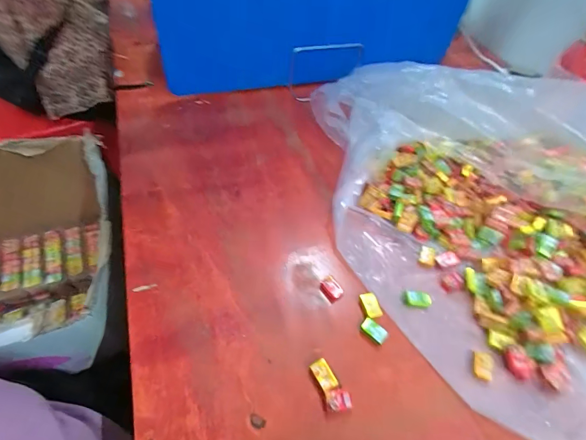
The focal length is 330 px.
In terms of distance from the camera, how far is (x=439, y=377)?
0.33 m

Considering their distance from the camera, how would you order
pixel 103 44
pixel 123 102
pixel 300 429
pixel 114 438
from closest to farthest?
pixel 300 429 < pixel 114 438 < pixel 123 102 < pixel 103 44

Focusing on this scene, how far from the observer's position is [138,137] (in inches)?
20.50

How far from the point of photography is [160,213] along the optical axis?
0.42m

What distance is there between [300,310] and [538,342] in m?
0.26

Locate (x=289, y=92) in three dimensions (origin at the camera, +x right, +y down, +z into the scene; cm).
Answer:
(-0.7, -24.8, 64.0)

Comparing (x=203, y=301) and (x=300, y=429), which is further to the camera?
(x=203, y=301)

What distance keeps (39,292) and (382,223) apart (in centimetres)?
65.8

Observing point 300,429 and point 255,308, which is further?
point 255,308

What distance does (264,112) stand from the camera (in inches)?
23.57

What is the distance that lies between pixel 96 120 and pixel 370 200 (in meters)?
0.73

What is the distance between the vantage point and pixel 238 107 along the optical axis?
0.60 metres

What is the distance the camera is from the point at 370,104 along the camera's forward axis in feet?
1.48

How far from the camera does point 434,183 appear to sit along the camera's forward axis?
479mm

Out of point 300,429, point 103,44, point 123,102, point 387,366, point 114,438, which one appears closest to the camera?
point 300,429

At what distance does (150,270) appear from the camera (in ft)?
1.22

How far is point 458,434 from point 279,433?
0.16 m

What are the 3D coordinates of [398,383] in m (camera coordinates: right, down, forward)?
(0.104, 0.161, 0.324)

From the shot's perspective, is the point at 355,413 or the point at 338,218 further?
the point at 338,218

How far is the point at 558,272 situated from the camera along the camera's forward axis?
0.40 meters

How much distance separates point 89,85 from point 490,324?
90.4 centimetres

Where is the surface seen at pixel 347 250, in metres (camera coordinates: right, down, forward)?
(0.070, 0.039, 0.418)

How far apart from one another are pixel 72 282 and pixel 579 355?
0.80m
